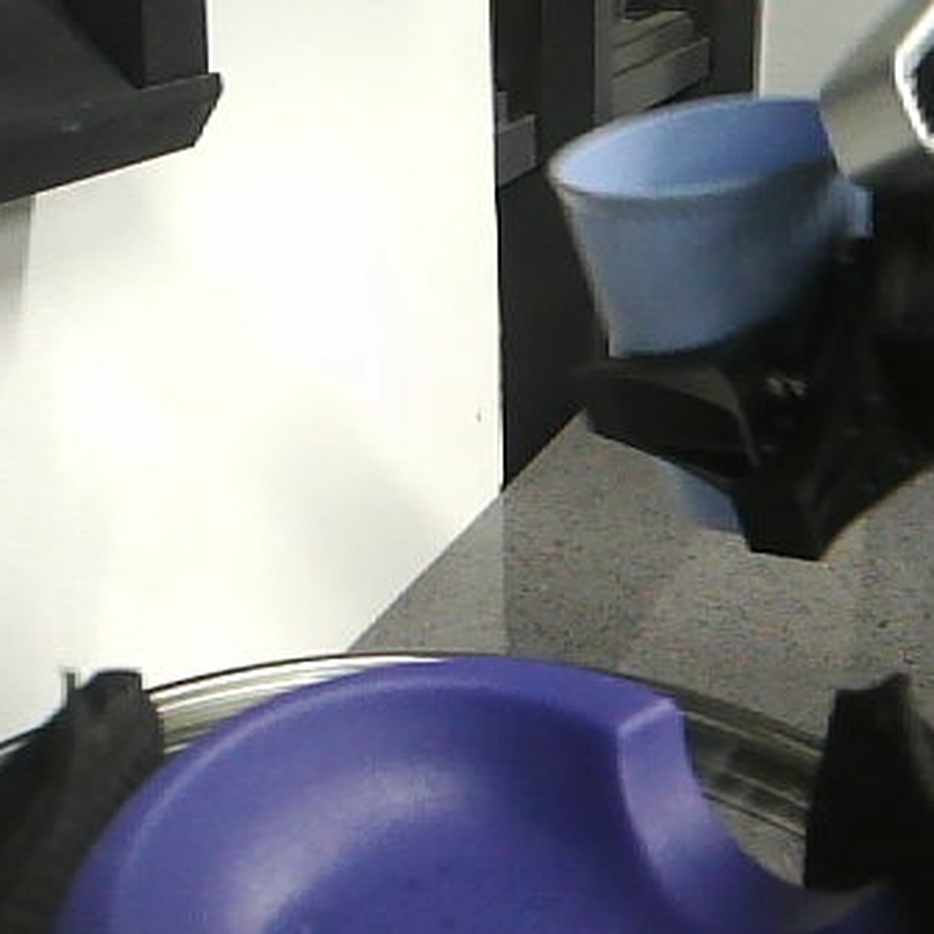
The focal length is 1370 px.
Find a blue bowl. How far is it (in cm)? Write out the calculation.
Location: (437, 888)
Edge pixels: (76, 885), (790, 885)
Size in the image = 790 − 76 = 714 px
Real size ≈ 5.2 cm
Depth = focal length × real size ÷ size in the image = 1370 × 5.2 ÷ 714 = 10.0 cm
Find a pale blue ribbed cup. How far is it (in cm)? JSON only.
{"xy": [704, 207], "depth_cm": 33.4}
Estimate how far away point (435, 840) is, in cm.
10.5
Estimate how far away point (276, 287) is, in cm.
58.8
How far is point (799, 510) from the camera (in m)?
0.315
